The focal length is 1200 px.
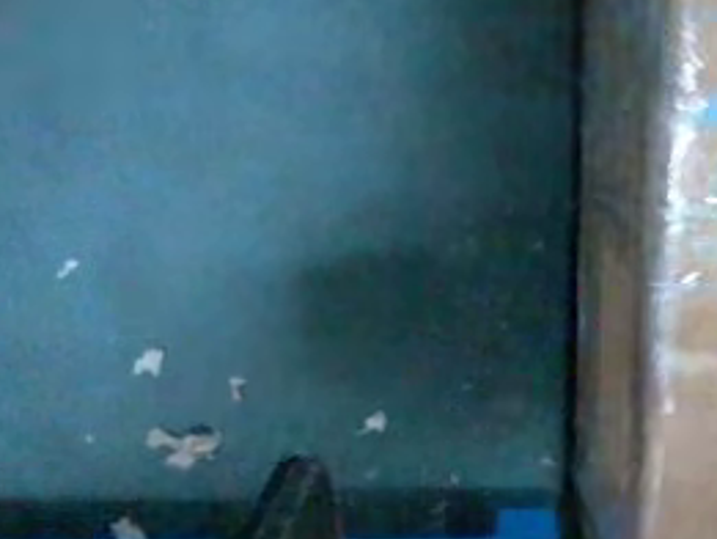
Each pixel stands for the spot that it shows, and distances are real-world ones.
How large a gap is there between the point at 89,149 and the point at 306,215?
0.04 metres

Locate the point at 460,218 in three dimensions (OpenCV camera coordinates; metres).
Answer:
(0.020, -0.010, 0.238)

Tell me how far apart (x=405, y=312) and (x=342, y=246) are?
1.8cm

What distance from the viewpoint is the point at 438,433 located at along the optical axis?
245 mm

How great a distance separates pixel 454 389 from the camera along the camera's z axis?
243mm

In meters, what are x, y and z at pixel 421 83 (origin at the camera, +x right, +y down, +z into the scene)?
(0.013, -0.035, 0.235)

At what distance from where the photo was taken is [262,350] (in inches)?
9.67

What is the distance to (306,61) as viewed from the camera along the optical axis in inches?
9.32

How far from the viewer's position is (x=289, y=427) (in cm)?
24.7

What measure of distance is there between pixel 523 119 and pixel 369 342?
5.3 centimetres

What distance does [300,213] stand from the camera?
0.791 feet

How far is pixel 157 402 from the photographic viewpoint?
0.817 feet

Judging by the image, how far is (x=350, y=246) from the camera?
0.24m

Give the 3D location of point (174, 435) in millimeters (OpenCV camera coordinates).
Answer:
(-36, 34, 250)

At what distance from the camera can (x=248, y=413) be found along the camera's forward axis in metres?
0.25
